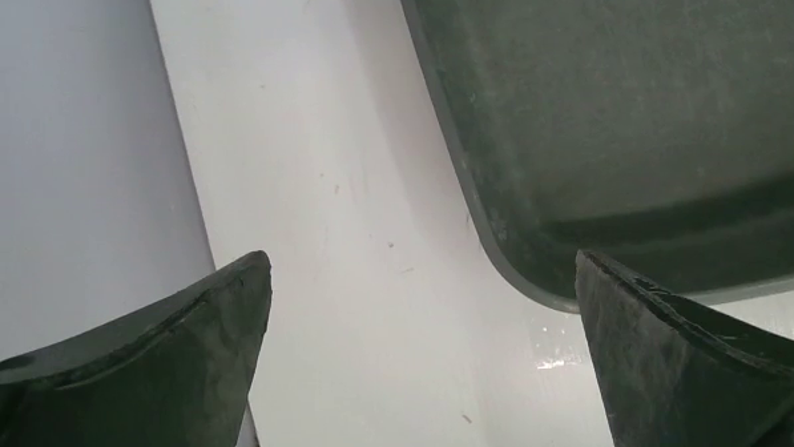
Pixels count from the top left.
- How much left-right adjustment before the fingers are lined up with the grey tray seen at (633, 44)? Round it. Write numbers in words.
- right: five inches
- What distance is the grey tray from the camera at? Round it. Write numbers in words.
- twelve inches
